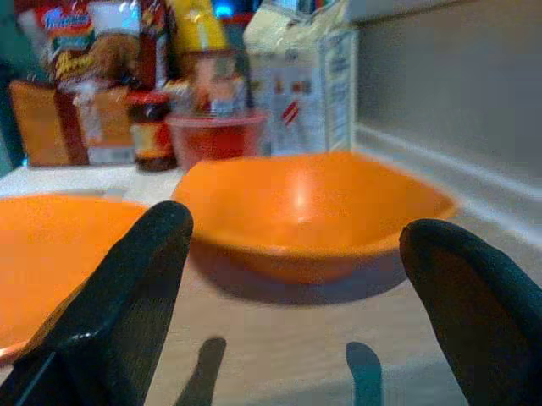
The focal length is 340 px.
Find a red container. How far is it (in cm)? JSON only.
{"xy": [200, 139], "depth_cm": 40.1}
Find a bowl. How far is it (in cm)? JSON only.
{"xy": [301, 219], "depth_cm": 31.0}
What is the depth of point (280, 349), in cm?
18.1
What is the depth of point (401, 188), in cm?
26.9
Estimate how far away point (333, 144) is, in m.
0.493
